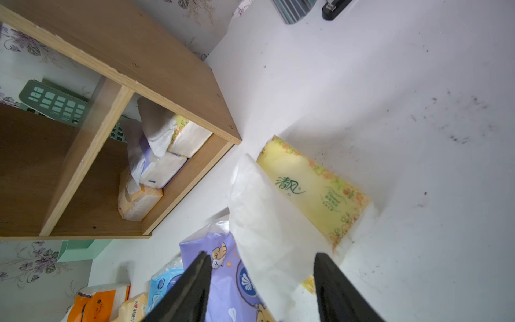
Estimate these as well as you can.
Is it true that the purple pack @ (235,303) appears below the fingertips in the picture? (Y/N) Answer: Y
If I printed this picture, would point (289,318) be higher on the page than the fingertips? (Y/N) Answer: N
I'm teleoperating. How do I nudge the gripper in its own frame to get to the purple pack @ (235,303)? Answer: left by 2.3 cm, down by 10.6 cm, forward by 3.6 cm
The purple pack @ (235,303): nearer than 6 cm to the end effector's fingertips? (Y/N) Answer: N
